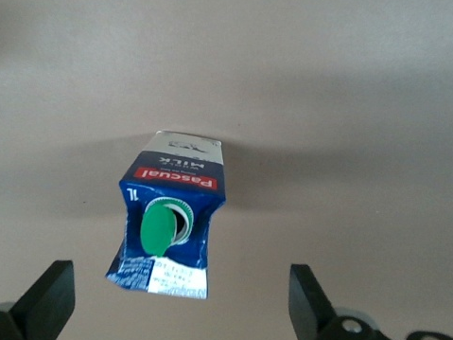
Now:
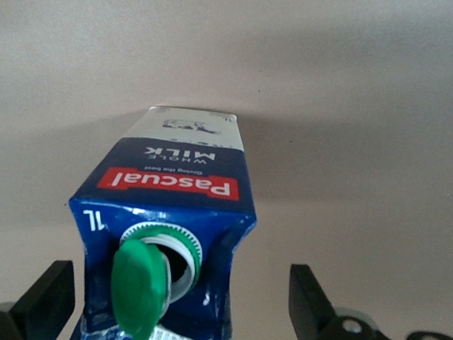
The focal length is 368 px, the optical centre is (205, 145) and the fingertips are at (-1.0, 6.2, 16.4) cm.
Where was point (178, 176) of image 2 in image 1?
[181, 174]
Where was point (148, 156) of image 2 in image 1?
[161, 163]
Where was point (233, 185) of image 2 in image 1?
[213, 181]
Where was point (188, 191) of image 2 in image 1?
[187, 183]
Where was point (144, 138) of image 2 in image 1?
[157, 152]
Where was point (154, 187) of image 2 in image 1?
[167, 179]
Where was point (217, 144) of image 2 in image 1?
[206, 159]
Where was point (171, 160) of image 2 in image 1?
[176, 166]
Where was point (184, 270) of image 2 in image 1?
[183, 225]
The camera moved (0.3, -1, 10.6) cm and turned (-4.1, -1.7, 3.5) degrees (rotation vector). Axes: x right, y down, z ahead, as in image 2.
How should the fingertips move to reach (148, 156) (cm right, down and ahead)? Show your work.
Same point in image 1: (161, 163)
Lens distortion: small
Corrected for the turn = (161, 163) rotated by (4.1, 1.7, -3.5) degrees = (172, 139)
Parallax in x = 172 - 148 = 24 px
Pixels from centre = 172 - 205 = -33 px
Depth = (focal length * move right - pixels from centre * move ahead) / parallax = (368 * 0.3 - (-33) * 10.6) / 24 = (110.4 - (-349.8)) / 24 = 460.2 / 24 = 19.2 cm
Right of the camera = (x - centre x) * depth / focal length = (148 - 205) * 19.2 / 368 = -3.0 cm
Down from the camera = (y - centre y) * depth / focal length = (156 - 145) * 19.2 / 368 = 0.6 cm
Offset = (right, down, depth) - fingertips = (-3.0, 0.6, 19.2) - (-1.0, 6.2, 16.4) = (-2.0, -5.6, 2.8) cm
Is that point where the fingertips would close? no
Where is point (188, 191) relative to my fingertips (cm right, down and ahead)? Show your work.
Same point in image 1: (187, 183)
Lens distortion: small
Corrected for the turn = (187, 183) rotated by (4.1, 1.7, -3.5) degrees = (200, 157)
Parallax in y = 157 - 191 = -34 px
Pixels from centre = 157 - 145 = 12 px
Depth = (focal length * move down - pixels from centre * move ahead) / parallax = (368 * (-1) - 12 * 10.6) / (-34) = (-368 - 127.2) / (-34) = -495.2 / (-34) = 14.6 cm
Right of the camera = (x - centre x) * depth / focal length = (188 - 205) * 14.6 / 368 = -0.7 cm
Down from the camera = (y - centre y) * depth / focal length = (191 - 145) * 14.6 / 368 = 1.8 cm
Offset = (right, down, depth) - fingertips = (-0.7, 1.8, 14.6) - (-1.0, 6.2, 16.4) = (0.3, -4.4, -1.8) cm
Is that point where the fingertips would close? no
